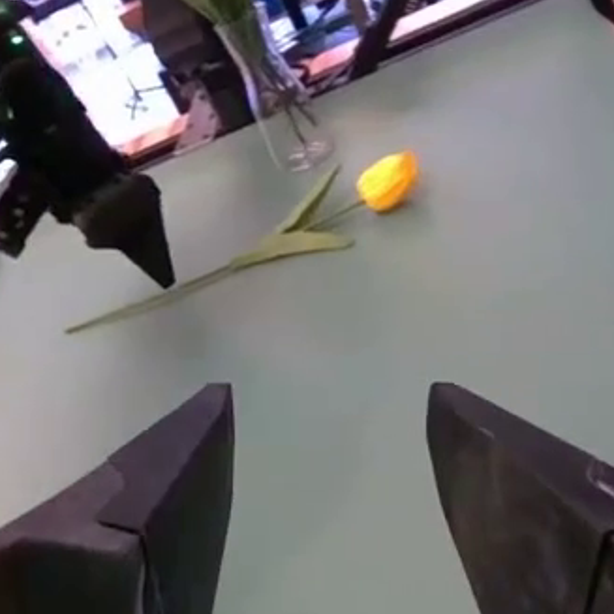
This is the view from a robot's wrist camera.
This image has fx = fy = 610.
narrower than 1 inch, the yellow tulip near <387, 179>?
No.
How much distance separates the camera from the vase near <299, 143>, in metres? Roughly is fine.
0.58 metres.
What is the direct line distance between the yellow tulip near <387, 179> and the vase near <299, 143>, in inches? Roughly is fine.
6 inches.
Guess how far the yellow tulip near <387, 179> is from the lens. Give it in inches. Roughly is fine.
17 inches.
